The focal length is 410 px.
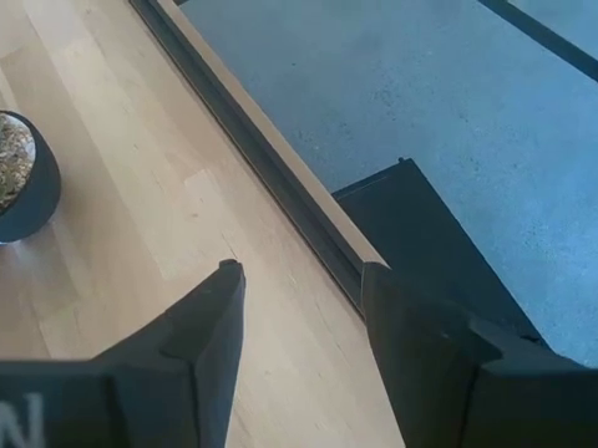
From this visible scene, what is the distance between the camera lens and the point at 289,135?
54.17 inches

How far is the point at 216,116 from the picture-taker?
34.2 centimetres

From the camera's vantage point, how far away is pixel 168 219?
30.8 centimetres

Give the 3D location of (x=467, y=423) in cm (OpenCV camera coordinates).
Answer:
(2.5, 3.0, 6.3)

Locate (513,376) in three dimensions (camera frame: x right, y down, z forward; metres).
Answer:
(0.027, 0.019, 0.054)

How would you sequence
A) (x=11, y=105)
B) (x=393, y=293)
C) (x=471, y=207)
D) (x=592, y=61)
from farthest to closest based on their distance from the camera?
(x=592, y=61)
(x=471, y=207)
(x=11, y=105)
(x=393, y=293)

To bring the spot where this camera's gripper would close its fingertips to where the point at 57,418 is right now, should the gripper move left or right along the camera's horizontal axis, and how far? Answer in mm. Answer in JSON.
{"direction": "left", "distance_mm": 22}

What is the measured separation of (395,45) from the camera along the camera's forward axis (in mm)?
1539

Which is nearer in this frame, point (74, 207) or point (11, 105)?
point (74, 207)

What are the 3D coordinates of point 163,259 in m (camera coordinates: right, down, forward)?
(-0.102, 0.027, 0.295)

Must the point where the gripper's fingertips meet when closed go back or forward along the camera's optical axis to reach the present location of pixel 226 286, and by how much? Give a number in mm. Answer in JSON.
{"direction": "back", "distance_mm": 22}

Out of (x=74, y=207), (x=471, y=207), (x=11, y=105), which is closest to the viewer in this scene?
(x=74, y=207)

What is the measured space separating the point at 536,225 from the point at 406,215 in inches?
29.48

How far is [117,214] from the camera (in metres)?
0.31

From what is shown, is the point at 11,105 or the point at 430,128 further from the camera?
the point at 430,128

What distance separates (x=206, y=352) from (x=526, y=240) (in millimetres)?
1324

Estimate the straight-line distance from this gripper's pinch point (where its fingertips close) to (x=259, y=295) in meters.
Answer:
0.18

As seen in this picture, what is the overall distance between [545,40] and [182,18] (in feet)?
5.16

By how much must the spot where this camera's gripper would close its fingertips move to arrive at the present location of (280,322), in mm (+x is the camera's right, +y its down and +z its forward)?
(-13, 49, 164)

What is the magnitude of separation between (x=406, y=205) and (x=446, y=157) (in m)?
0.73

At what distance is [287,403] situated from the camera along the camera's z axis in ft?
0.83

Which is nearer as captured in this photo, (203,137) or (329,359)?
(329,359)

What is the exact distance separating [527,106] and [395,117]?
431mm

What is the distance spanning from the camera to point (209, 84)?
352 millimetres

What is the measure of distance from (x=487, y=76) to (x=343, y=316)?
1463mm

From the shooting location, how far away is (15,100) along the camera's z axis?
36.7 cm

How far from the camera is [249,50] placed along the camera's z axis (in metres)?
1.54
